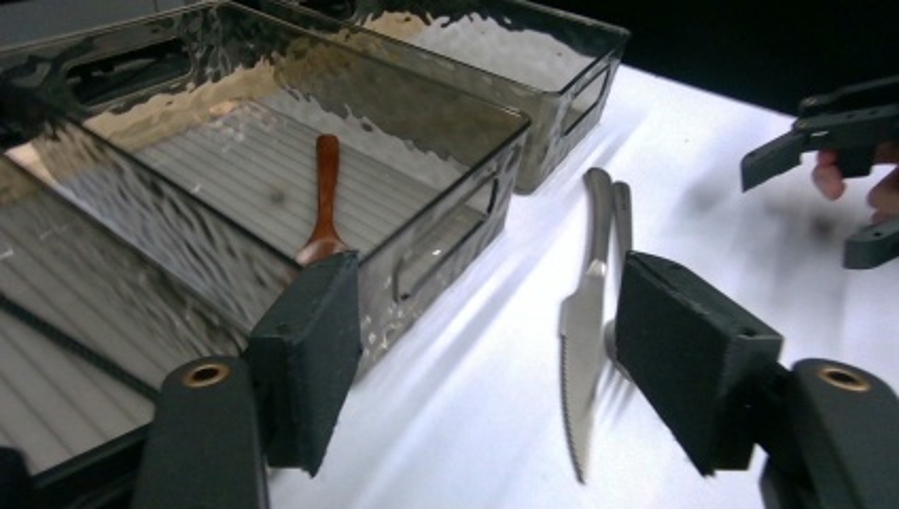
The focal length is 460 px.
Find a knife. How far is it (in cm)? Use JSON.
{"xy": [582, 306], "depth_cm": 25.2}
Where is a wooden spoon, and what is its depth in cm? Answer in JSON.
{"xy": [316, 244], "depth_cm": 26.3}
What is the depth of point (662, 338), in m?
0.08
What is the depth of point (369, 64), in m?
0.29
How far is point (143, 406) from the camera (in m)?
0.19
